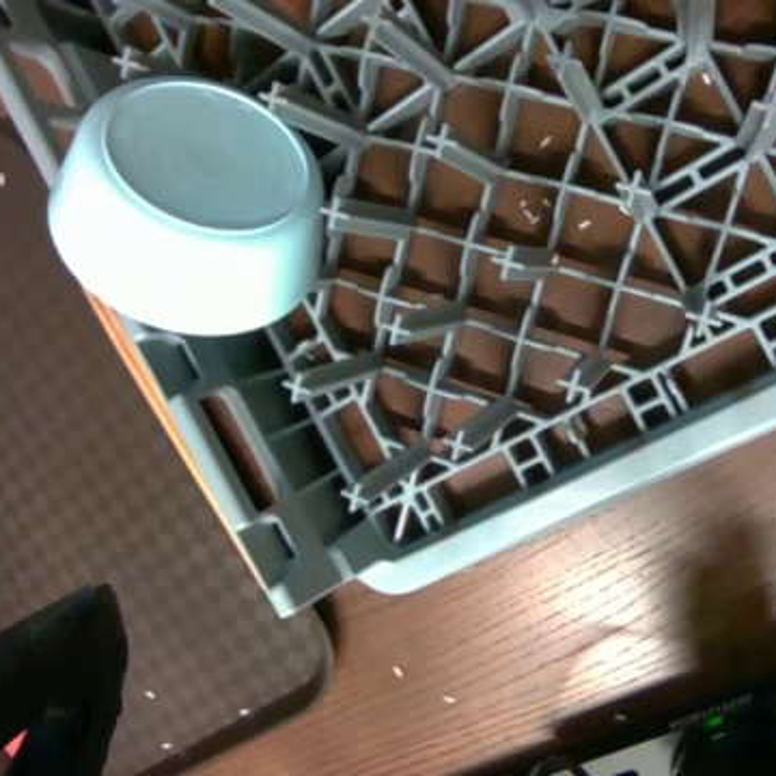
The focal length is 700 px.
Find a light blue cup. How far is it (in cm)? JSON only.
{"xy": [186, 195], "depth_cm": 27.5}
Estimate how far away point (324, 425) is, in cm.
38.1
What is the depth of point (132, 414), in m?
0.431
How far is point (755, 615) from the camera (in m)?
0.355
